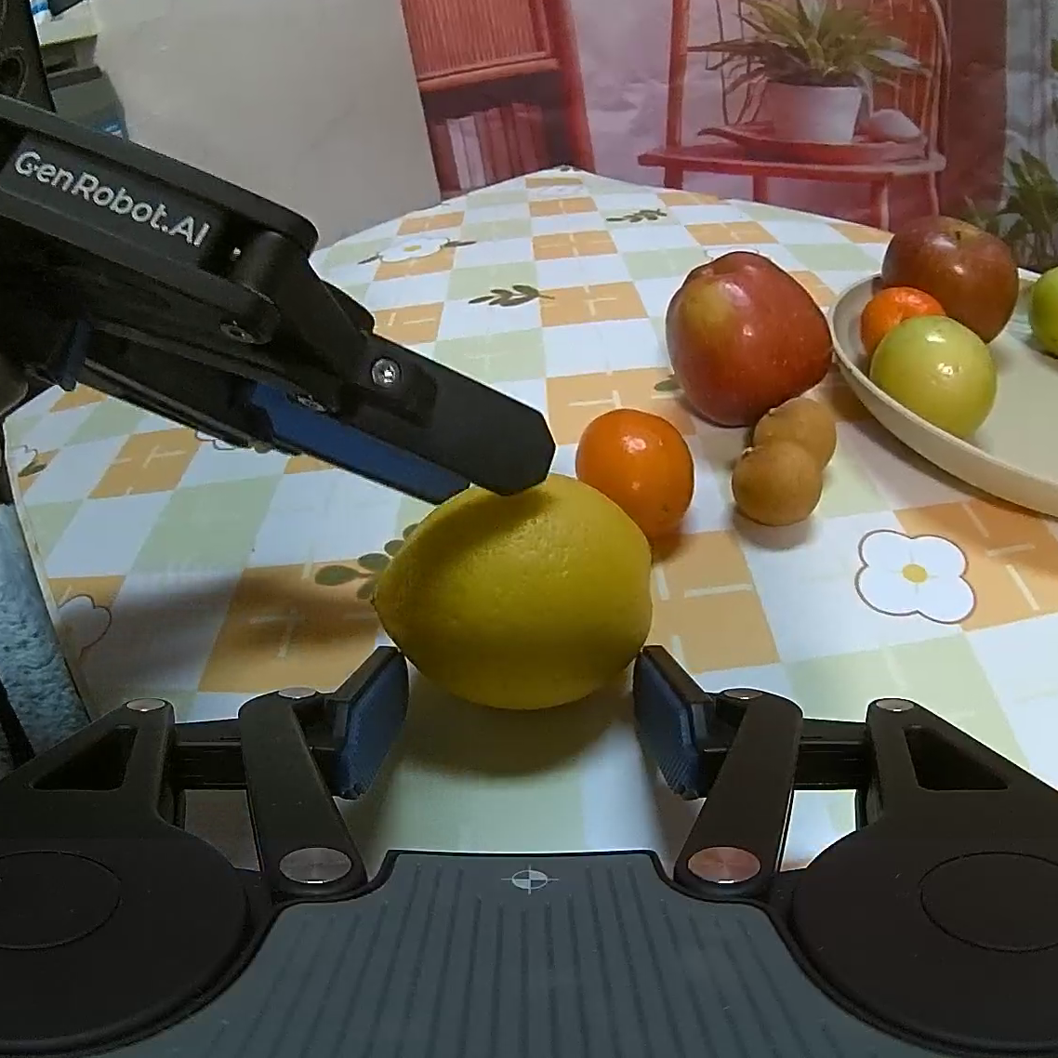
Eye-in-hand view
With x increasing rightward in the image, would sorting the list [the lemon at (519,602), the red apple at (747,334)] by ascending x leave it unchanged? Yes
Someone meant to say 'the right one' of the lemon and the red apple, as the camera sees them, but said 'the left one' by mistake. Which did they intend, the red apple or the lemon? The red apple
Sorting the image centre and the plate at (1036,456) by x descending, which comes first, the object or the centre? The object
Rebuilding this photo as paper cutout layers, should the red apple be placed behind the lemon? Yes
Suppose the wrist-camera picture is spun 180 degrees. Of the lemon or the red apple, which ends up closer to the image's top? The lemon
